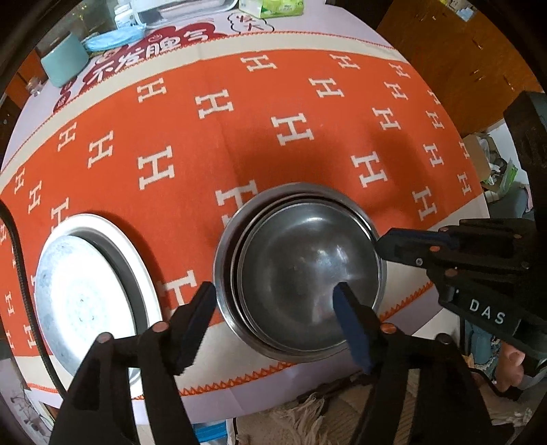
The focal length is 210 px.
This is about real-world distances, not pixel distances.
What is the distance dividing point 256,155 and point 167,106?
152 millimetres

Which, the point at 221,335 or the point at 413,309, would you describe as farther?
the point at 413,309

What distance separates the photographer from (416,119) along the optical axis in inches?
11.27

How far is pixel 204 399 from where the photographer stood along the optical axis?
174mm

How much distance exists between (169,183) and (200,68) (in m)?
0.206

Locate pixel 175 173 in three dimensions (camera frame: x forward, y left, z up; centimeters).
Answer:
(21.2, 10.9, 6.5)

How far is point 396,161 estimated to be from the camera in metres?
0.257

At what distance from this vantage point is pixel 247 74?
0.819ft

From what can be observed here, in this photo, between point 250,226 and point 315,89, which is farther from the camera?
point 315,89

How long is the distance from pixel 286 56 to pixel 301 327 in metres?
0.394

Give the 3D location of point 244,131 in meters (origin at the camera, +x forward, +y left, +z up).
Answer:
(0.231, 0.033, 0.121)

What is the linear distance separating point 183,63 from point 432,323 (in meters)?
0.579

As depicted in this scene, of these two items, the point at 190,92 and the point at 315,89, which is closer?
the point at 190,92

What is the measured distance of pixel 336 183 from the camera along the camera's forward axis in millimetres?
236

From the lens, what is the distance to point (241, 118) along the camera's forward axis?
0.768 feet

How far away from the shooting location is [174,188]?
0.209m

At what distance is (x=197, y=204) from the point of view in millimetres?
210
